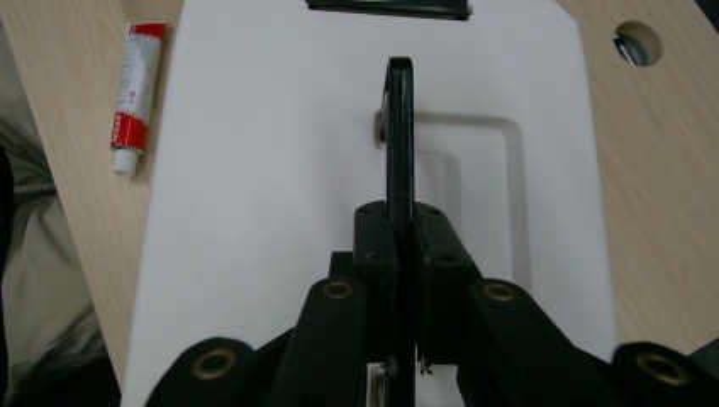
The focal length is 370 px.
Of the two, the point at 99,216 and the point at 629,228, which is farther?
the point at 629,228

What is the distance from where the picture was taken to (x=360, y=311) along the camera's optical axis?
2.52 inches

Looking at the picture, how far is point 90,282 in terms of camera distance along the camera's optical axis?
264 millimetres

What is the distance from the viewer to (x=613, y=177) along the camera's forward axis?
32.3 cm

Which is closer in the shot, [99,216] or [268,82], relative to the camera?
[268,82]

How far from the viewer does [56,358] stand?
0.335 meters

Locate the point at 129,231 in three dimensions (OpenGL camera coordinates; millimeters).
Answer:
(-171, -21, -274)

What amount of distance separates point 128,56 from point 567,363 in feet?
1.145

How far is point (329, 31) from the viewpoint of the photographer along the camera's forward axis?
0.489 ft

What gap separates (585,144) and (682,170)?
10.77 inches

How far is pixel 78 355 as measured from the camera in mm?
346

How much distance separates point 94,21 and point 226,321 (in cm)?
33.3

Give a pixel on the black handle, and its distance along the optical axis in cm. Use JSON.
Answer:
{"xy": [401, 128], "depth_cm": 9.3}

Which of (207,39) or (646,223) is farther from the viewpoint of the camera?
(646,223)

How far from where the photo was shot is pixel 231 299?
110 mm

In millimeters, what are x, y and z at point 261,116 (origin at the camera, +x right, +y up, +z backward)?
(-35, 31, -133)

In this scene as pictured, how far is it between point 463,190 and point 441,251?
0.215ft

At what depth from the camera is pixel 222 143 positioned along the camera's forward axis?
0.428ft
